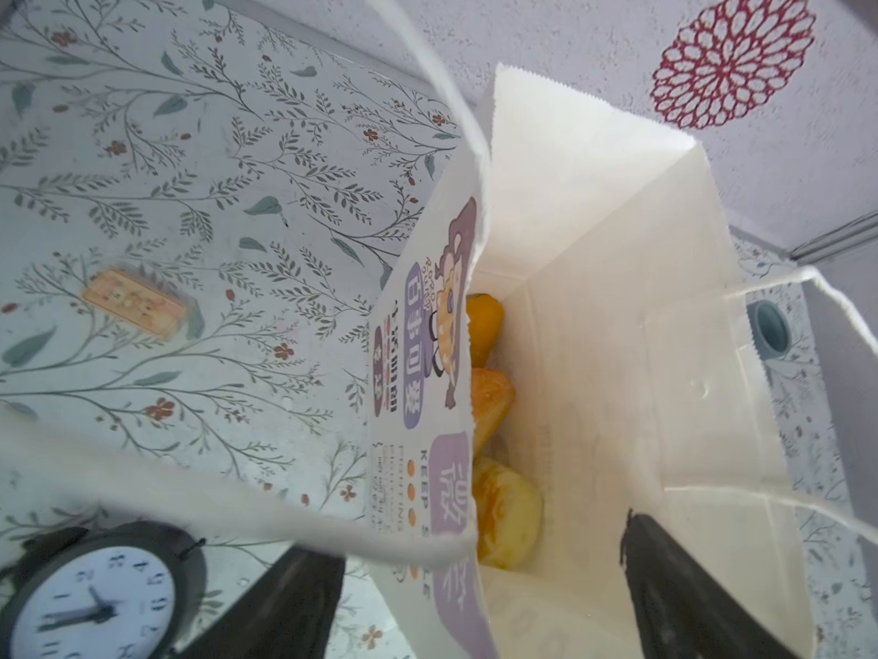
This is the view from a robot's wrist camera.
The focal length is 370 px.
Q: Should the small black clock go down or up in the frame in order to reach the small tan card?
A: up
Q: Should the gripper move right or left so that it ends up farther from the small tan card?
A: right
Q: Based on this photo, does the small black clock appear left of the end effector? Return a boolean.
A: True
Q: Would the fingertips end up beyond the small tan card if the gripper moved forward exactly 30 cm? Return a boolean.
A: True
